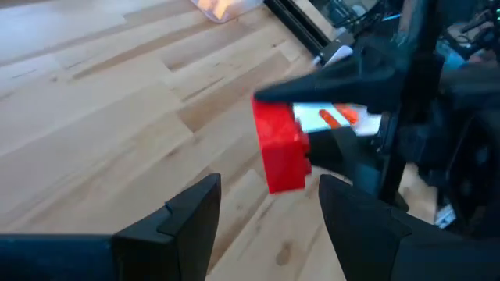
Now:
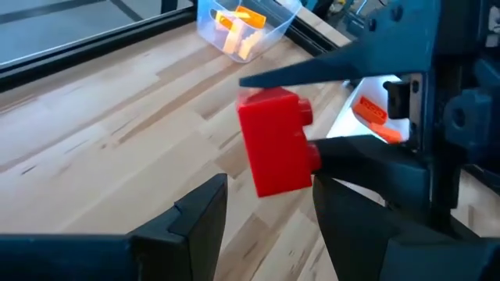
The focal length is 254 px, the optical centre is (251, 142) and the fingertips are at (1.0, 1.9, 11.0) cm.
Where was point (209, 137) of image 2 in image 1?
[173, 88]
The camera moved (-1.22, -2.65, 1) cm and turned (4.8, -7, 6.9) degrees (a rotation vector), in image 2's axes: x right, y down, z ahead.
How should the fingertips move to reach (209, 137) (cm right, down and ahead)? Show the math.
Match in image 1: (173, 88)
Lens distortion: small
With the camera's turn undone = (173, 88) rotated by (-4.8, 7, -6.9) degrees = (202, 119)
Shift in y = 119 − 137 = -18 px
Pixels from centre = 119 − 142 = -23 px
Depth = (focal length × move down − pixels from centre × move ahead) ÷ shift = (254 × (-2.65) − (-23) × 1) ÷ (-18) = (-673.1 − (-23)) ÷ (-18) = -650.1 ÷ (-18) = 36.1 cm
Right of the camera = (x − centre x) × depth ÷ focal length = (209 − 251) × 36.1 ÷ 254 = -6.0 cm
Down from the camera = (y − centre y) × depth ÷ focal length = (137 − 142) × 36.1 ÷ 254 = -0.7 cm
Offset = (right, down, depth) − fingertips = (-6.0, -0.7, 36.1) − (1.0, 1.9, 11.0) = (-7.0, -2.6, 25.1) cm
If I closed now, would that point be between the fingertips? no
